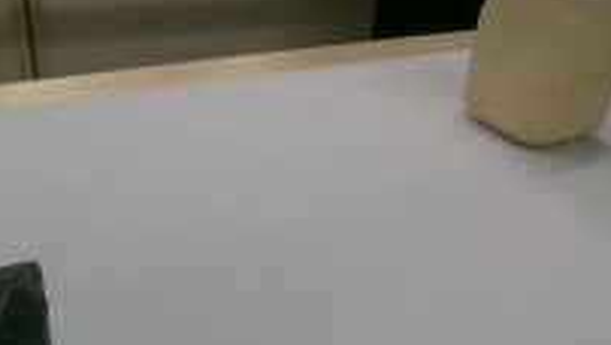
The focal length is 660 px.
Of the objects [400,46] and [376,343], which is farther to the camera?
[400,46]

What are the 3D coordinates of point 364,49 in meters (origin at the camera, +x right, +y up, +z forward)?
(0.059, 0.122, 0.679)

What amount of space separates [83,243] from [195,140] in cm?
12.5

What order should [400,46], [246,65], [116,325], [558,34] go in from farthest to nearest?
[400,46] > [246,65] > [558,34] > [116,325]

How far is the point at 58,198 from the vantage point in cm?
33.7

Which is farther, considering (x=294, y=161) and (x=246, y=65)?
(x=246, y=65)

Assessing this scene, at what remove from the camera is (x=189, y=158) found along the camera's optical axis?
0.389m

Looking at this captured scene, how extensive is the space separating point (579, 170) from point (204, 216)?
246mm

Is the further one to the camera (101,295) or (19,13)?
(19,13)

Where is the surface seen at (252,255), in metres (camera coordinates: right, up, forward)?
(-0.025, -0.040, 0.308)

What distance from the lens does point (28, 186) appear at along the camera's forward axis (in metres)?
0.344

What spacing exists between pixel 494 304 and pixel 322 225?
0.094 metres

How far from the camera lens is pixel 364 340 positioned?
262 mm

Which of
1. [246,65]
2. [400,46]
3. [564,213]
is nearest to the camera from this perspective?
[564,213]

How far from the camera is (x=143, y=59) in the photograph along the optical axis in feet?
5.484

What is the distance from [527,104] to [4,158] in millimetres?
322

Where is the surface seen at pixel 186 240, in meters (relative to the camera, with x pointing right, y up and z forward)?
(-0.058, -0.033, 0.314)

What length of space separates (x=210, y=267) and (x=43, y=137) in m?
0.163

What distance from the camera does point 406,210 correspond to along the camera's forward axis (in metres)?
0.360

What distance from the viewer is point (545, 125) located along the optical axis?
436 mm

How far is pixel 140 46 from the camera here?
1651mm

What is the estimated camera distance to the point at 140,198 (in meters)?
0.344

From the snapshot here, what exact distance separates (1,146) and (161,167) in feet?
0.314
